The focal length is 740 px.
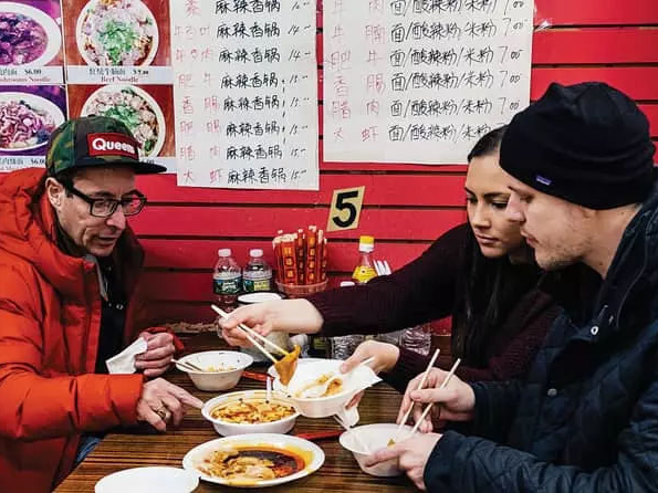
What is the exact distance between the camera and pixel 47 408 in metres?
2.00

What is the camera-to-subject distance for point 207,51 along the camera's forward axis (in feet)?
9.79

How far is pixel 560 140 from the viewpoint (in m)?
1.38

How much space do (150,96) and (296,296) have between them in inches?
40.7

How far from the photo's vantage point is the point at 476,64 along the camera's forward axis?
2.86 m

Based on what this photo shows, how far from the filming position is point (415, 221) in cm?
302

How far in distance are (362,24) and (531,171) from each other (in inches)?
65.1

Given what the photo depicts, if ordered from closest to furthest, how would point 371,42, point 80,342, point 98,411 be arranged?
point 98,411 < point 80,342 < point 371,42

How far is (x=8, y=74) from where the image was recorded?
10.1ft

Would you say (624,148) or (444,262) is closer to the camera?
(624,148)

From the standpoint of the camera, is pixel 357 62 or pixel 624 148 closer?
pixel 624 148

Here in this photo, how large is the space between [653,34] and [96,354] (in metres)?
2.33

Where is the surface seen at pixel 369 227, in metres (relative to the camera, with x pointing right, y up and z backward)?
(0.17, 0.08, -3.04)

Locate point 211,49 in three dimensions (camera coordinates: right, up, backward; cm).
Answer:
(-47, 80, -298)

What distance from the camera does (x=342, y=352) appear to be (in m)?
2.57

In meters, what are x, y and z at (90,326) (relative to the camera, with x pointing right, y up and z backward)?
(-0.80, -0.27, -2.46)

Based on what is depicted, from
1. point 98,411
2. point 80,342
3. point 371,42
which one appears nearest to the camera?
point 98,411

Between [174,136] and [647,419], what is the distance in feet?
7.44

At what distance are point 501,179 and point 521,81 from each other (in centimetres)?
96

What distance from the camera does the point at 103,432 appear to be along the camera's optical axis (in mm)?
2387

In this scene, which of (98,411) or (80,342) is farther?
(80,342)

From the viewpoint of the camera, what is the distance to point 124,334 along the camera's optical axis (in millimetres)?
2682

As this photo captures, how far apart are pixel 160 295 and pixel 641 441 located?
230 cm
